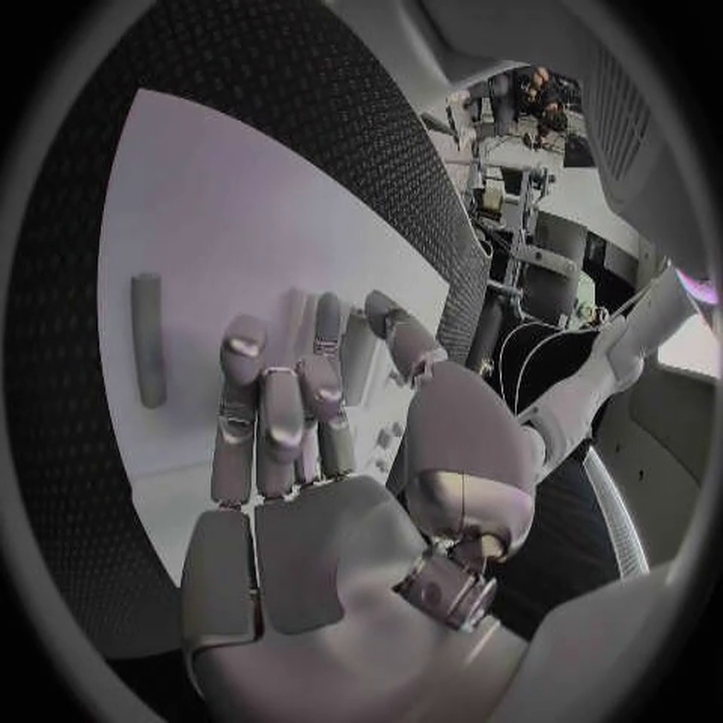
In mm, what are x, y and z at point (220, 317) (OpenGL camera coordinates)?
(-76, 20, -97)

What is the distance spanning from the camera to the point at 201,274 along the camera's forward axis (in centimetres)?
8.3

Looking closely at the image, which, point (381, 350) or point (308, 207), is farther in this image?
point (381, 350)

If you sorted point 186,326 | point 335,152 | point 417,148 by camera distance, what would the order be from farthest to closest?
point 417,148, point 335,152, point 186,326

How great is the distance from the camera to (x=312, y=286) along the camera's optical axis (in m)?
0.134

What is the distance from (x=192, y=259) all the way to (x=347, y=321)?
0.105 m

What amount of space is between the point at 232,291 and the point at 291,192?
0.191ft

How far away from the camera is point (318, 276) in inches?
5.29

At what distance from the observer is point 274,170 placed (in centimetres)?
8.9

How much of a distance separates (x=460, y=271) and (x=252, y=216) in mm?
361

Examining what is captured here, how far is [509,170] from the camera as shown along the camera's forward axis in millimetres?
790

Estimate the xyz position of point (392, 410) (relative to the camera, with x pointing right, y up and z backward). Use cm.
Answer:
(5.2, -5.8, -28.8)

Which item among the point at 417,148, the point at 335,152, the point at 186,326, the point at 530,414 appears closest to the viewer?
the point at 186,326

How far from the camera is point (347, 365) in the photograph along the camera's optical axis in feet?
0.491

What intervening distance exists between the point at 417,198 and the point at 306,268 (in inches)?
5.97

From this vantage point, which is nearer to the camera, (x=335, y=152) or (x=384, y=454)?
(x=335, y=152)

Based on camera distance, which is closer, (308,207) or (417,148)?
(308,207)

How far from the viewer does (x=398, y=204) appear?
17.2cm

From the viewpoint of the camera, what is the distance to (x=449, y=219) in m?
0.254

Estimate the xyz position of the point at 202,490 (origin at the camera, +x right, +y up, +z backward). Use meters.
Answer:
(-0.115, -0.077, -0.113)

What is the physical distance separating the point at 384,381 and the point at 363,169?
7.14 inches

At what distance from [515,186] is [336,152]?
1.574m

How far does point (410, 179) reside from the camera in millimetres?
172
